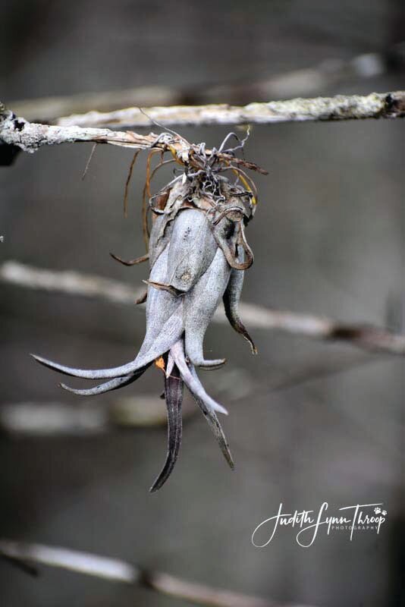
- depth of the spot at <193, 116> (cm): 34.0
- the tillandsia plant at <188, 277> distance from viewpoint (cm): 28.7
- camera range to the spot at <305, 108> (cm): 32.3
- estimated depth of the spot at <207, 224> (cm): 29.0
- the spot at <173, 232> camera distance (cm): 29.2
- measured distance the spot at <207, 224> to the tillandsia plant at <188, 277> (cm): 1.9
